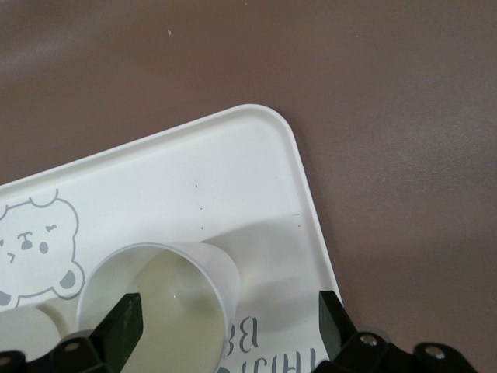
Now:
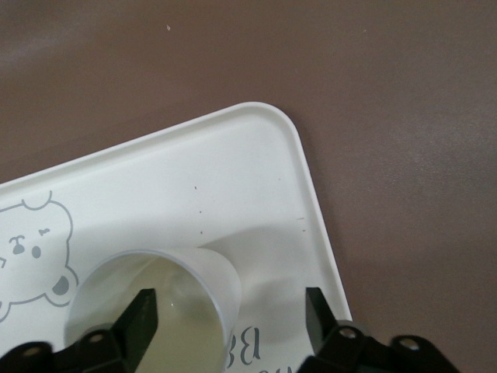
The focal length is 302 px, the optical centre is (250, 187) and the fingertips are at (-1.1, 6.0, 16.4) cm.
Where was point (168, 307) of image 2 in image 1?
[169, 299]
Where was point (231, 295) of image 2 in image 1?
[231, 287]
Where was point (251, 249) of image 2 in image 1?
[250, 243]
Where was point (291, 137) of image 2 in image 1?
[287, 138]
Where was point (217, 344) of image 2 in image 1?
[218, 333]
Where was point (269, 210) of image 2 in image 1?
[266, 207]
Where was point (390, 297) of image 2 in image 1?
[380, 288]
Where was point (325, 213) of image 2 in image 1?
[319, 209]
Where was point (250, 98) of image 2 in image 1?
[248, 100]
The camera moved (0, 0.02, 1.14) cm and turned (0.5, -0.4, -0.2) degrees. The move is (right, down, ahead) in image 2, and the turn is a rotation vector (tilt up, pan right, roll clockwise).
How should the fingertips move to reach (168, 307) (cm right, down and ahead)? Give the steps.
Match in image 1: (169, 299)
Lens distortion: small
Without the rotation = (169, 299) rotated by (-0.5, 0.4, 0.2) degrees = (171, 302)
Disparity in y = 302 - 307 = -5 px, too small to triangulate
Estimated depth ≈ 20.8 cm
Right of the camera = (x - centre x) · depth / focal length = (168 - 250) · 20.8 / 302 = -5.6 cm
Down from the camera = (y - centre y) · depth / focal length = (307 - 187) · 20.8 / 302 = 8.3 cm
Offset = (right, down, depth) - fingertips = (-5.6, 8.3, 20.8) - (-1.1, 6.0, 16.4) = (-4.5, 2.3, 4.4) cm
Between the fingers? no
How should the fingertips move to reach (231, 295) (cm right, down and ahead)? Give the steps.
Match in image 1: (231, 287)
Lens distortion: small
Without the rotation = (231, 287) rotated by (-0.5, 0.4, 0.2) degrees = (233, 290)
Disparity in y = 290 - 295 = -5 px, too small to triangulate
Estimated depth ≈ 16.9 cm
Right of the camera = (x - centre x) · depth / focal length = (231 - 250) · 16.9 / 302 = -1.1 cm
Down from the camera = (y - centre y) · depth / focal length = (295 - 187) · 16.9 / 302 = 6.0 cm
Offset = (right, down, depth) - fingertips = (-1.1, 6.0, 16.9) - (-1.1, 6.0, 16.4) = (0.0, 0.0, 0.5) cm
Between the fingers? maybe
